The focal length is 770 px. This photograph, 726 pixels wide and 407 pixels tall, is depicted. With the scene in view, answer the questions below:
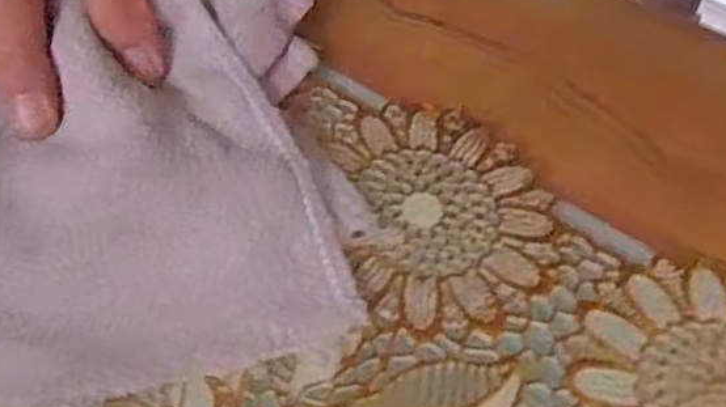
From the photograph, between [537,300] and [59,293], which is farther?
[537,300]

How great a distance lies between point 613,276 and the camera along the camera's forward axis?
233 millimetres

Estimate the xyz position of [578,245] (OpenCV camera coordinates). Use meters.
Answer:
(0.059, 0.011, 0.237)

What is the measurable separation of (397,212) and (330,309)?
40mm

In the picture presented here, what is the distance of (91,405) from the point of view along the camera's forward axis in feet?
0.641

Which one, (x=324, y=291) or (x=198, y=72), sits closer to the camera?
(x=324, y=291)

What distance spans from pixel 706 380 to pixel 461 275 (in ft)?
0.209

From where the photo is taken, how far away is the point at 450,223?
9.37 inches

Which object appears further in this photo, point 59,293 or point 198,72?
point 198,72

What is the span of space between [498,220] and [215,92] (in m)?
0.093

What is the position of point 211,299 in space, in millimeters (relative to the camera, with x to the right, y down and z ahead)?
(-42, 26, 208)

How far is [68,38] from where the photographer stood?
0.746ft

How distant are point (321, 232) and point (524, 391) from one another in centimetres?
6.5

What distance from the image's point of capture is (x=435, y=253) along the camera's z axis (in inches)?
9.14

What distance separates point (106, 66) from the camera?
222 mm

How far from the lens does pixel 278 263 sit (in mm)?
215

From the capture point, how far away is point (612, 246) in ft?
0.781

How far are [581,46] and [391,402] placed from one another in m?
0.242

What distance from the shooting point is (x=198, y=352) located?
0.204 metres

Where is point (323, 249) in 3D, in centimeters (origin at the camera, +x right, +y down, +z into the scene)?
(-1.2, 1.2, 22.0)

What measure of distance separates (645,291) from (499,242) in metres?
0.039
